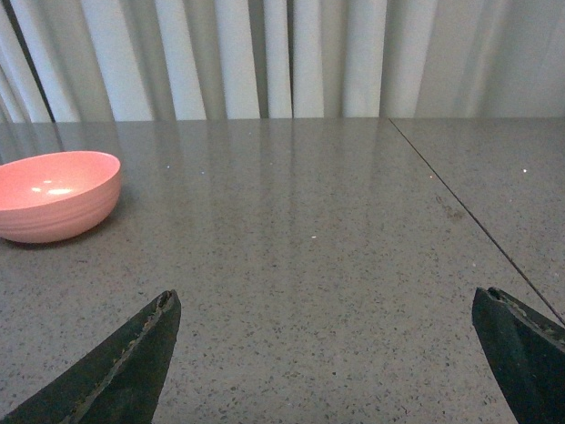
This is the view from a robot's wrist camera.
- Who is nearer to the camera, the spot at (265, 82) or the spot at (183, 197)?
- The spot at (183, 197).
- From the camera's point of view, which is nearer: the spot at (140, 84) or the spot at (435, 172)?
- The spot at (435, 172).
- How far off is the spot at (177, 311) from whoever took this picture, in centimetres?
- 9.7cm.
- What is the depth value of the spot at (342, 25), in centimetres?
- 66.1cm.
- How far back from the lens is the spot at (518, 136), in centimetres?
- 61.0cm.
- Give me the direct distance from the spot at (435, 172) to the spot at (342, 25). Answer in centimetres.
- 35.1cm.
